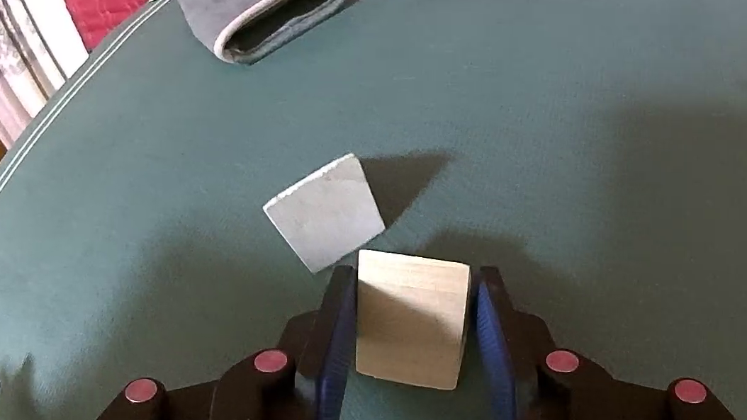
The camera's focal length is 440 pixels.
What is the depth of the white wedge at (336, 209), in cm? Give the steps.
True span ≈ 3.0 cm
Endpoints: (286, 241), (370, 189)
Apparent span = √((370 - 286)² + (241 - 189)²) = 99 px
Distance = focal length × true span / apparent span = 440 × 3.0 / 99 = 13.3 cm
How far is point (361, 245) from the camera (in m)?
0.148
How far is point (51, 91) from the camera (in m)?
1.385
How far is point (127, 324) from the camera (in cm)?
13.9
